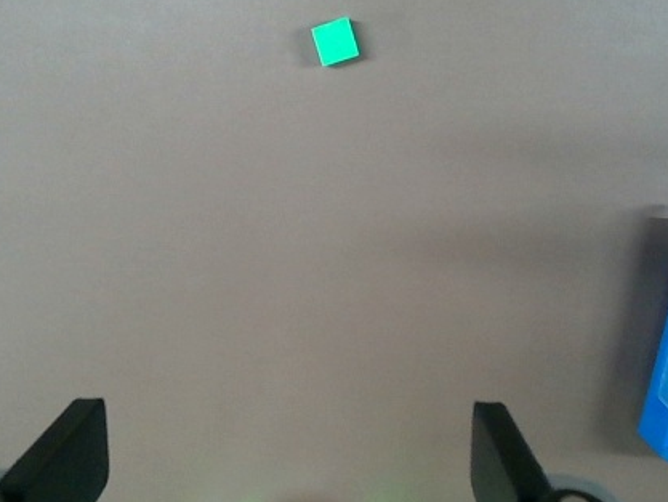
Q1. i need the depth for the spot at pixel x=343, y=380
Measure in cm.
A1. 68.6 cm

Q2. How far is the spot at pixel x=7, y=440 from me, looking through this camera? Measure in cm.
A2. 73.8 cm

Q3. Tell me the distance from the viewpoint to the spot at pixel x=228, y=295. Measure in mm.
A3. 664 mm

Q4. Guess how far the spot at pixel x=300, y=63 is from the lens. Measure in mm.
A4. 587 mm

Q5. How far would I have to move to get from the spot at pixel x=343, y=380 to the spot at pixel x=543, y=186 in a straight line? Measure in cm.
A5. 29.3 cm

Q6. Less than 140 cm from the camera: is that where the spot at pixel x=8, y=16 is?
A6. yep

